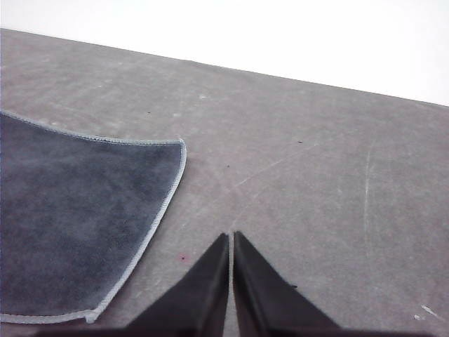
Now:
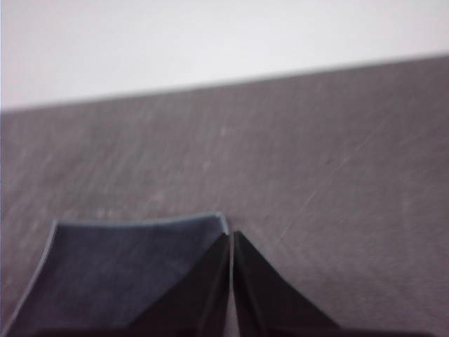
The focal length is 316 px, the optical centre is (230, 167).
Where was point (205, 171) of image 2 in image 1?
[173, 119]
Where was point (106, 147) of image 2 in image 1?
[72, 76]
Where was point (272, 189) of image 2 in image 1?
[240, 147]
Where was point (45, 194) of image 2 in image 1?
out of view
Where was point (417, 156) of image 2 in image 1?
[383, 157]
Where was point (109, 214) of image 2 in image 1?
[54, 124]
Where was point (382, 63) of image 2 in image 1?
[361, 92]
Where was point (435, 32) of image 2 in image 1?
[413, 76]
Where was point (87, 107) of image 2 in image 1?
[63, 45]
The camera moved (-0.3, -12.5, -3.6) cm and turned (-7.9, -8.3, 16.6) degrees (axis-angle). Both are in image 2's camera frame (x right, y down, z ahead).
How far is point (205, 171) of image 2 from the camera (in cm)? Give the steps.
In image 1: (173, 119)
Lens distortion: small
Corrected for the turn = (173, 119) rotated by (7.9, 8.3, -16.6) degrees = (200, 87)
Shift in y = 87 − 171 = -84 px
Pixels from centre = 87 − 167 = -80 px
Depth = (focal length × move down − pixels from centre × move ahead) / shift = (316 × (-12.5) − (-80) × (-3.6)) / (-84) = (-3950 − 288) / (-84) = -4238 / (-84) = 50.5 cm
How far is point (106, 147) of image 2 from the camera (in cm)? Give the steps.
In image 1: (72, 76)
Lens distortion: small
Corrected for the turn = (72, 76) rotated by (7.9, 8.3, -16.6) degrees = (96, 77)
Shift in y = 77 − 147 = -70 px
Pixels from centre = 77 − 167 = -90 px
Depth = (focal length × move down − pixels from centre × move ahead) / shift = (316 × (-12.5) − (-90) × (-3.6)) / (-70) = (-3950 − 324) / (-70) = -4274 / (-70) = 61.1 cm
